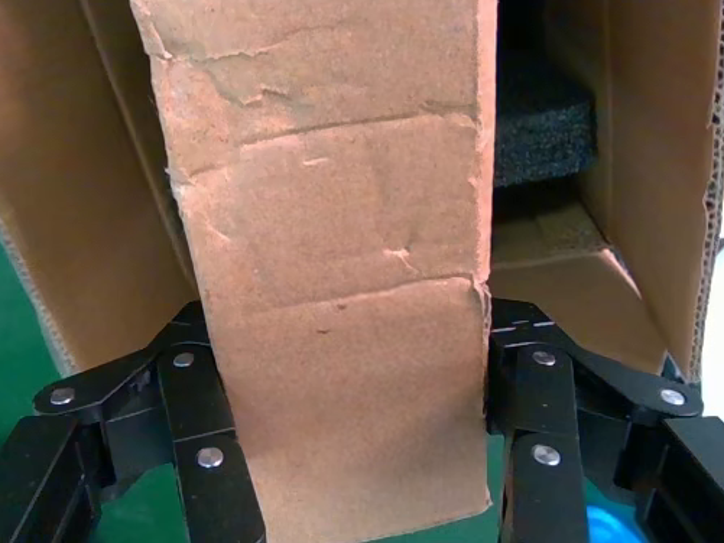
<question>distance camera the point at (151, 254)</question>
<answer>Approximately 37.8 centimeters.</answer>
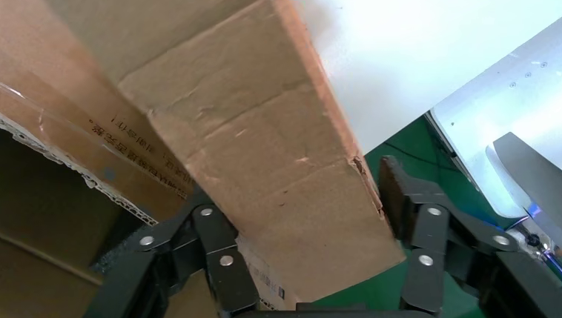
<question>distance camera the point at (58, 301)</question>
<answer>Approximately 37.4 centimeters.</answer>
